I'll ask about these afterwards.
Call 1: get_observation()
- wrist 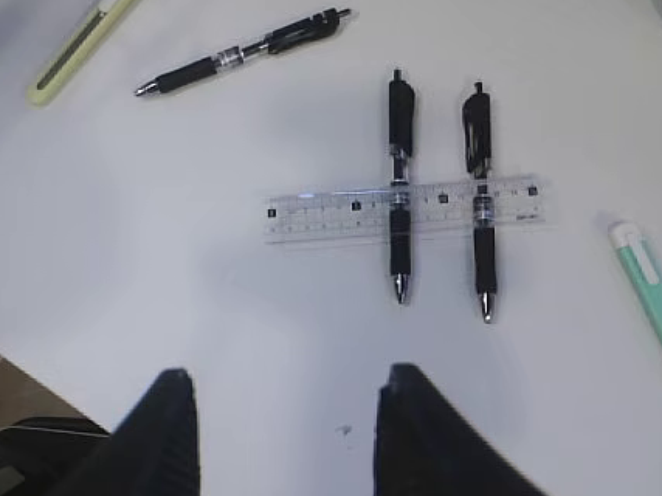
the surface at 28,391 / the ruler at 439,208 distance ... 918 mm
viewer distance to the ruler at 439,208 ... 445 mm
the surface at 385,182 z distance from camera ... 461 mm
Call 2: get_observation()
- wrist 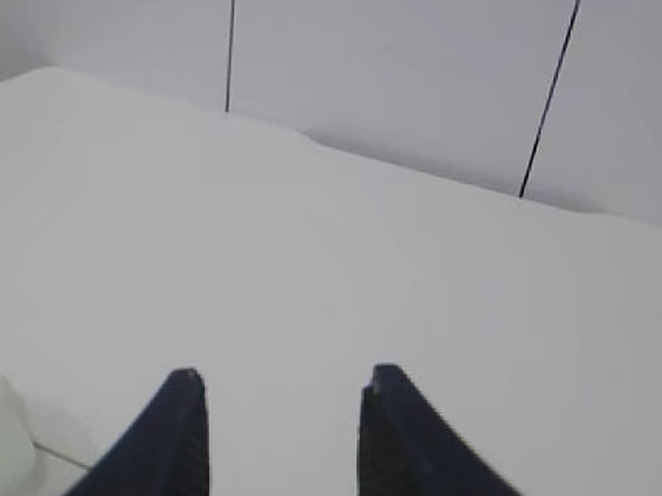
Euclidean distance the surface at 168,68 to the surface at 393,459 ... 986 mm
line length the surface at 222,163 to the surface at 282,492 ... 487 mm
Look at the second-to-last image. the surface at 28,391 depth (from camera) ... 1156 mm
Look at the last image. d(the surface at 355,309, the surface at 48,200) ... 346 mm
